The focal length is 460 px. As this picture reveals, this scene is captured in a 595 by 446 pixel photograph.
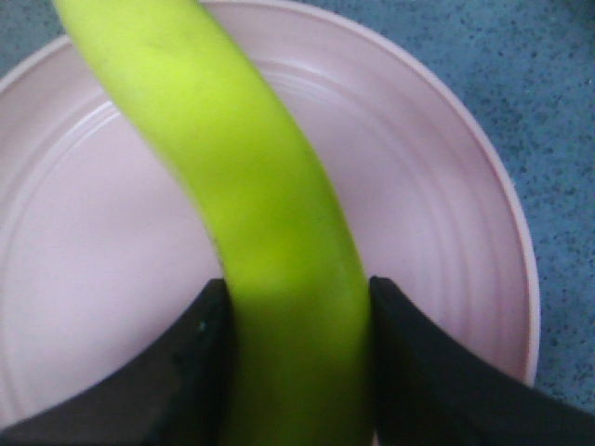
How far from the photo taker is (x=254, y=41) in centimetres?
17.8

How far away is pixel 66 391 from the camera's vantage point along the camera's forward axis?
0.495 feet

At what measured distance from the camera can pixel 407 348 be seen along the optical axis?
0.263ft

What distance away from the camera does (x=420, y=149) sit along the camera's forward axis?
6.58 inches

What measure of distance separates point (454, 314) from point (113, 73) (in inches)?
4.93

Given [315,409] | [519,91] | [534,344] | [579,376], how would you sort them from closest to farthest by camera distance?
[315,409] → [534,344] → [579,376] → [519,91]

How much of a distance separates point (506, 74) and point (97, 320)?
184mm

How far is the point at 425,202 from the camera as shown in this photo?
0.541 ft

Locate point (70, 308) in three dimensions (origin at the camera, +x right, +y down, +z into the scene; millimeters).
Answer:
(-78, 36, 159)

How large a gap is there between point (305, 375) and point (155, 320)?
3.19 inches

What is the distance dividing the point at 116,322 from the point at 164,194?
0.048m

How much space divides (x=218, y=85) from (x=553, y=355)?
14.6cm

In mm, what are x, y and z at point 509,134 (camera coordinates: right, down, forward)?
(84, -28, 185)

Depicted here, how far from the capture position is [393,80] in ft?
0.552

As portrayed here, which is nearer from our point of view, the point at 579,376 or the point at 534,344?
the point at 534,344

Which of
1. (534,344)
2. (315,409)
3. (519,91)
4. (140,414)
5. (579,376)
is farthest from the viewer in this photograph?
(519,91)

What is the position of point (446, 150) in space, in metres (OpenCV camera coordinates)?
(0.052, -0.019, 0.162)

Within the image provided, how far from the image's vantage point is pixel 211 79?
4.31 inches

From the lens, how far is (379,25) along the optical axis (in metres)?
0.196

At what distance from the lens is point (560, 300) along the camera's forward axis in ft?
0.549

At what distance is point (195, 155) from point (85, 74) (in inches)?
3.71

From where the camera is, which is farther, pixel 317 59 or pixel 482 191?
pixel 317 59
